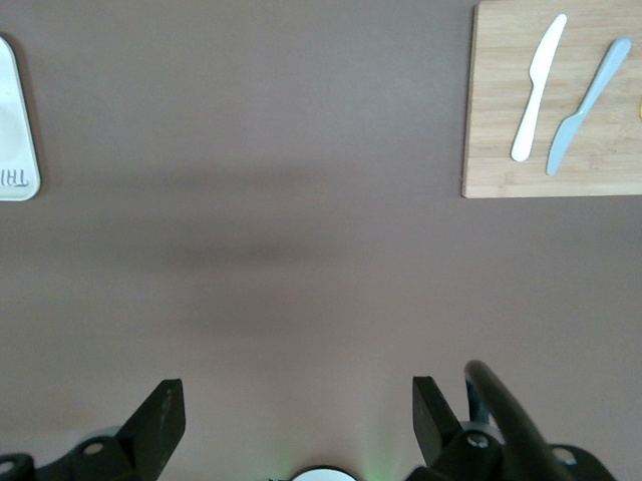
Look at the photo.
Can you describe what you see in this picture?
Two plastic-looking knives, one white and one light blue, lie on a wooden board at the top right, with part of a white item with lettering at the left edge and black gripper parts along the bottom.
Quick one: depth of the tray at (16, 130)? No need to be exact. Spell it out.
Fifty-three centimetres.
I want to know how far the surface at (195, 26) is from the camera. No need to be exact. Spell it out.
Forty-nine centimetres.
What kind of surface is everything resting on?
Everything is on a plain, smooth grey surface that looks like a tabletop.
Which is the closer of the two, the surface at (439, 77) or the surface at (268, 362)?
The surface at (439, 77).
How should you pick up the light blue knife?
Grip it by the handle.
